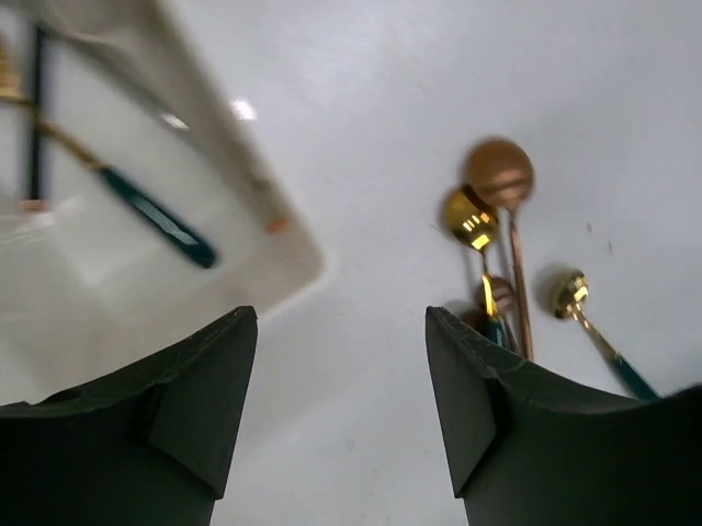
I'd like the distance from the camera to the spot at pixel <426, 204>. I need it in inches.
11.5 inches
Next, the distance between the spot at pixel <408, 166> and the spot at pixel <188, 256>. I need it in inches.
6.0 inches
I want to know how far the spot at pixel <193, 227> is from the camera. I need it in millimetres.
261 millimetres
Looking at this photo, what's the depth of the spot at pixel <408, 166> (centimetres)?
28.4 centimetres
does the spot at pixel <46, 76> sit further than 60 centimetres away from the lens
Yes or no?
No
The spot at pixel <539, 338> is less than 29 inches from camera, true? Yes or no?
Yes
